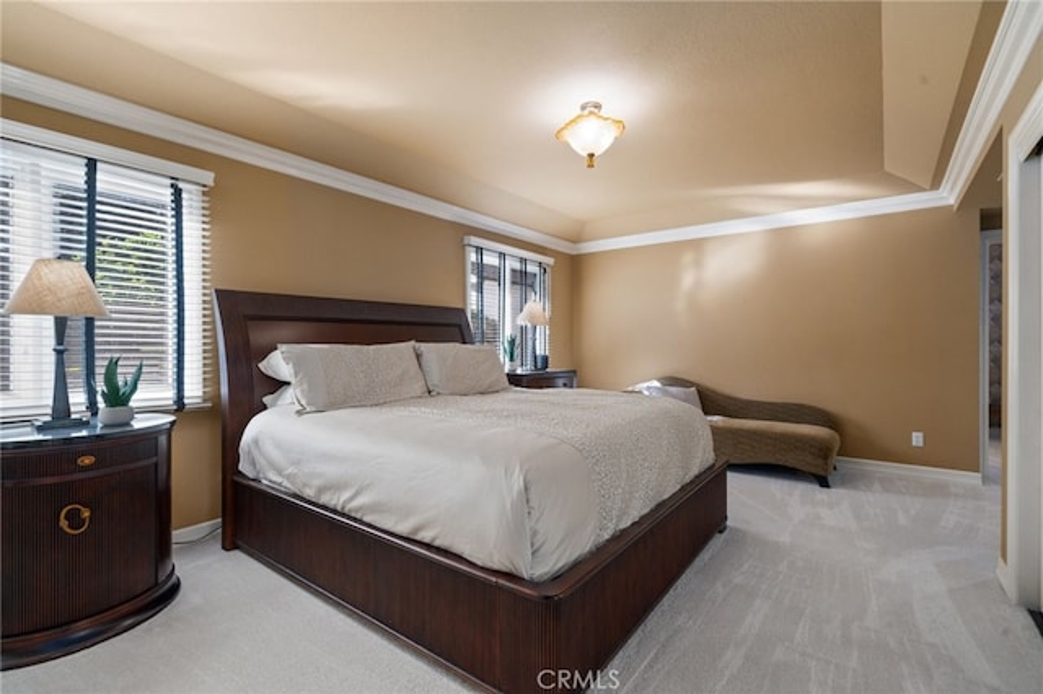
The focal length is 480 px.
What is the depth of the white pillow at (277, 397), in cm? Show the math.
Edges: (262, 399), (295, 395)
Real span ~ 20.4 cm
Span in the image = sqrt((295 - 262)**2 + (399 - 395)**2) = 33 px
Distance from the camera = focal length * real span / span in the image = 480 * 20.4 / 33 = 296.7 cm
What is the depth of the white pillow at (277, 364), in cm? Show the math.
Edges: (273, 350), (290, 383)
Real span ~ 22.1 cm
Span in the image = sqrt((290 - 273)**2 + (383 - 350)**2) = 37 px
Distance from the camera = focal length * real span / span in the image = 480 * 22.1 / 37 = 286.7 cm
